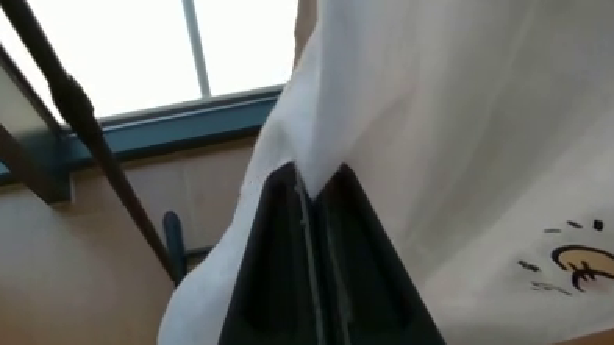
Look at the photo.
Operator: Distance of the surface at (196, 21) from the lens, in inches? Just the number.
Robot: 47.0
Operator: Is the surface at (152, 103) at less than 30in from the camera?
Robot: No
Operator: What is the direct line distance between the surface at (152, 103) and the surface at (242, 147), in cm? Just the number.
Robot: 27.9
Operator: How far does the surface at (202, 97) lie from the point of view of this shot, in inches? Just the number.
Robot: 56.6
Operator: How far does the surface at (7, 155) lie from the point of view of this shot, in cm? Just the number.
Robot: 103.2
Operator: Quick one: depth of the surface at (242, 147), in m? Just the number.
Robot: 1.437
